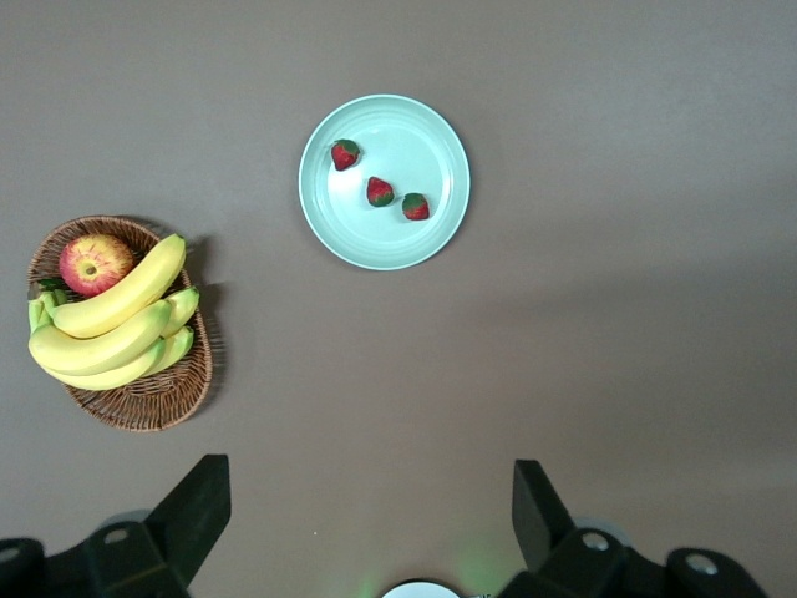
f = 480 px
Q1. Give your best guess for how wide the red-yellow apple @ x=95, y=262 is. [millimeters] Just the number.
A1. 75

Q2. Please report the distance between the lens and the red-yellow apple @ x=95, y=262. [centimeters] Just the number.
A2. 54.0

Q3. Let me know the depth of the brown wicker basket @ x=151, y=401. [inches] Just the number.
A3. 24.9

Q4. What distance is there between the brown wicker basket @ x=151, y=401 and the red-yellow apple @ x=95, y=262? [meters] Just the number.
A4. 0.199

